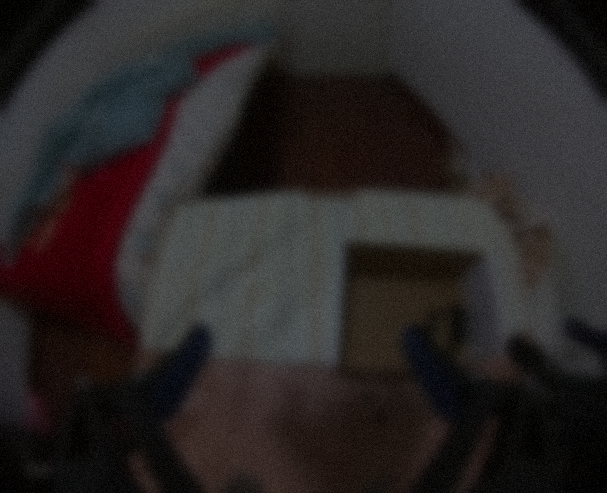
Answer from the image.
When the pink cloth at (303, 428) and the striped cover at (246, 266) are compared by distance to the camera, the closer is the pink cloth.
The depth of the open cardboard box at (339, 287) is 20 cm.
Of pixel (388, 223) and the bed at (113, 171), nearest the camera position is pixel (388, 223).
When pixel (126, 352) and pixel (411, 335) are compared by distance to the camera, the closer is pixel (411, 335).
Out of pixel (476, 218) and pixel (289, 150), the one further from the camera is pixel (289, 150).
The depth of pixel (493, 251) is 28 cm.
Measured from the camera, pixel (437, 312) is 23 cm away.
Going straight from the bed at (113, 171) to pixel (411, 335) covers 60 cm.
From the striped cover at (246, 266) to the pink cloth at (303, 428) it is 21 cm.
